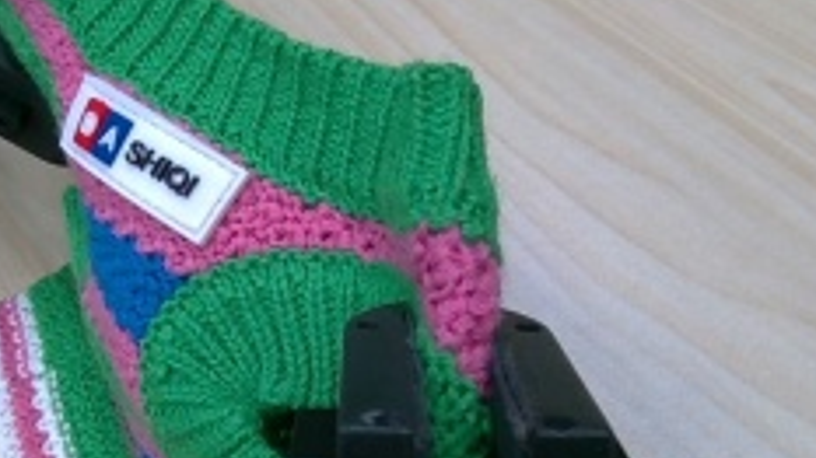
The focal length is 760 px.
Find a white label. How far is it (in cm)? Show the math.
Pixel: (131, 145)
Edges: (123, 193), (170, 123)
Apparent size = sqrt((170 - 123)^2 + (193 - 123)^2) = 84 px
Real size: about 1.6 cm
Distance from the camera = focal length * real size / apparent size = 760 * 1.6 / 84 = 14.5 cm
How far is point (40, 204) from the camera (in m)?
0.237
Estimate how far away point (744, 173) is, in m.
0.202
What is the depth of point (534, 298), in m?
0.193
